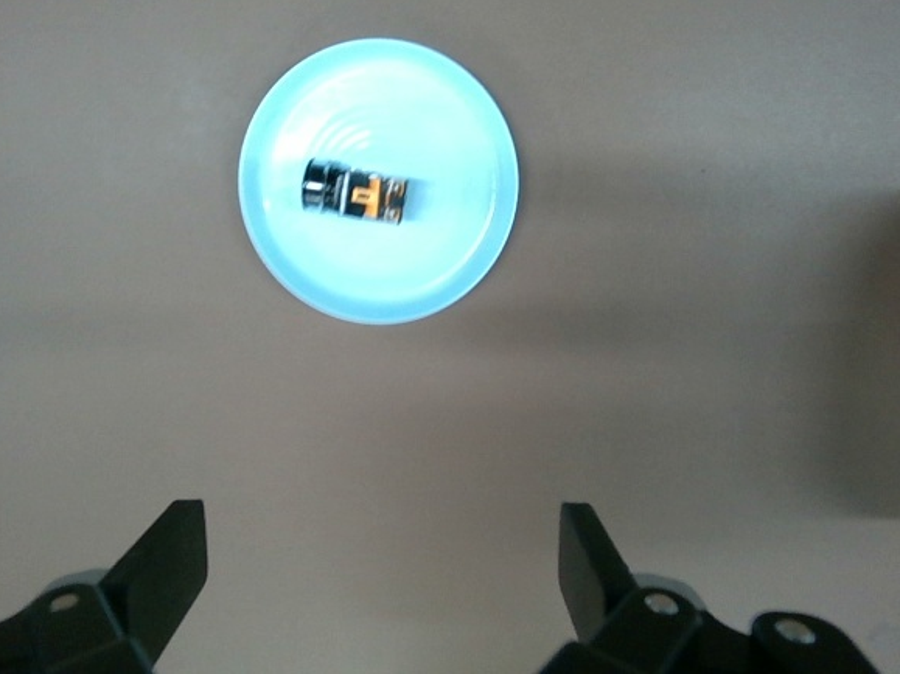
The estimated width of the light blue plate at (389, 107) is 7.3 inches.
